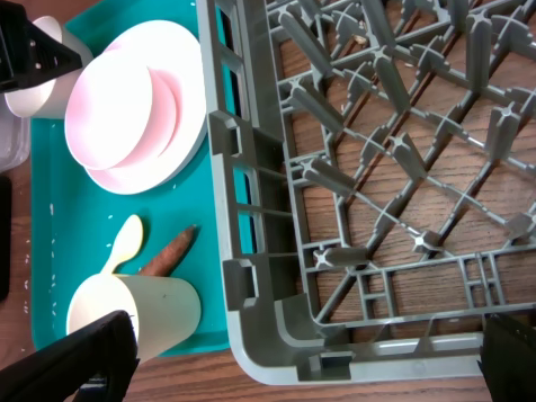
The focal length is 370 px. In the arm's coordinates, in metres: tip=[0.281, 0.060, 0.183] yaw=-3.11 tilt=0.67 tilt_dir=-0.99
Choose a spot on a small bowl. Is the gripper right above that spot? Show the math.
Small bowl: pixel (122, 104)
Going straight down, the gripper lands at: (406, 278)
Error right in the image ≈ -0.251 m
Error up in the image ≈ 0.154 m
Image right, in the arm's axes = (cos(yaw), sin(yaw)) = (cos(-3.11), sin(-3.11)) = (-1.000, -0.032)
Image up, in the arm's axes = (-sin(yaw), cos(yaw)) = (0.032, -1.000)
Move = error right × image right + error up × image up = -0.251 × (-1.000, -0.032) + 0.154 × (0.032, -1.000) = (0.256, -0.146) m
New position = tip + move = (0.281, 0.060) + (0.256, -0.146) = (0.537, -0.086) m
Distance to move = √(0.256² + (-0.146)²) = 0.295 m
Lined up (within 0.02 m)? 0.295 ≥ 0.02, so no
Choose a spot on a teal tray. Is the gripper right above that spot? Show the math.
Teal tray: pixel (71, 233)
Going straight down, the gripper lands at: (406, 278)
Error right in the image ≈ -0.382 m
Error up in the image ≈ 0.035 m
Image right, in the arm's axes = (cos(yaw), sin(yaw)) = (cos(-3.11), sin(-3.11)) = (-1.000, -0.032)
Image up, in the arm's axes = (-sin(yaw), cos(yaw)) = (0.032, -1.000)
Move = error right × image right + error up × image up = -0.382 × (-1.000, -0.032) + 0.035 × (0.032, -1.000) = (0.383, -0.023) m
New position = tip + move = (0.281, 0.060) + (0.383, -0.023) = (0.664, 0.037) m
Distance to move = √(0.383² + (-0.023)²) = 0.384 m
Lined up (within 0.02 m)? 0.384 ≥ 0.02, so no
